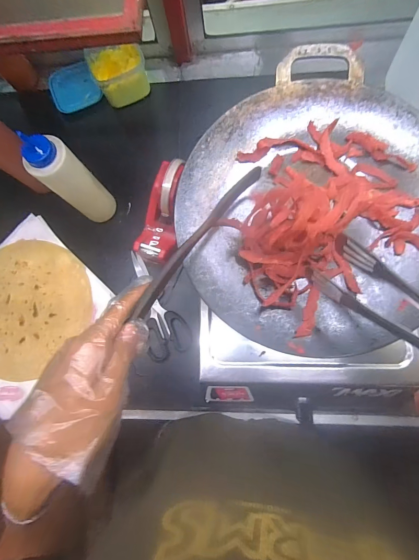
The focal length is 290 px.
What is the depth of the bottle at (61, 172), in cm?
44.8
